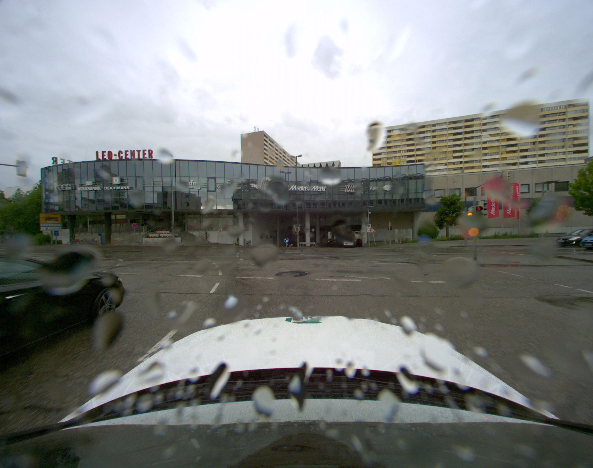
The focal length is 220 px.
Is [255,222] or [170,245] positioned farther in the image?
[255,222]

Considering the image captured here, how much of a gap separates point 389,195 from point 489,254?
76.5 ft

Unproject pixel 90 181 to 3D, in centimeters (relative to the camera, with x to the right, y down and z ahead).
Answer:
(-2902, -695, 3059)

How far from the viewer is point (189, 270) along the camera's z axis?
10.1 metres

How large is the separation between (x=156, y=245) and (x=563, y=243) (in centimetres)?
4352

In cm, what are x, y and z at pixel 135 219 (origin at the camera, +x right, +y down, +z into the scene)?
(-2740, -220, 3689)

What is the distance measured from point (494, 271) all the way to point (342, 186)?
29149 mm

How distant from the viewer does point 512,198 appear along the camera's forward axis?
31617mm

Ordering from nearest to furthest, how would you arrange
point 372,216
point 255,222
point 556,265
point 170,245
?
point 556,265
point 170,245
point 255,222
point 372,216

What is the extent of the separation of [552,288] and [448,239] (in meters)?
28.4

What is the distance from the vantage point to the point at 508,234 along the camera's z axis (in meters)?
30.0

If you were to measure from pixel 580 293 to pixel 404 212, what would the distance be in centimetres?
3939

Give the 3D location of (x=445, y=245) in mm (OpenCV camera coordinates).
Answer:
(15354, 1312, 23513)

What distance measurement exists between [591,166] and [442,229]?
1882cm

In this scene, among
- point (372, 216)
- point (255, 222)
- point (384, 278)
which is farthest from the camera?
point (372, 216)

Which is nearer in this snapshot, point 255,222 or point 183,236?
point 183,236

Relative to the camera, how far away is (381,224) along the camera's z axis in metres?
43.3

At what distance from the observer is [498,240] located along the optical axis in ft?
83.3

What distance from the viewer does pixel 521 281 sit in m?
6.53

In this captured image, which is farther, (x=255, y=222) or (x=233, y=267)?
(x=255, y=222)

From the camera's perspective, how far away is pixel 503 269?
850cm

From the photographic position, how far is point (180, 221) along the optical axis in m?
38.6

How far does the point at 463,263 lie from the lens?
33.9 feet
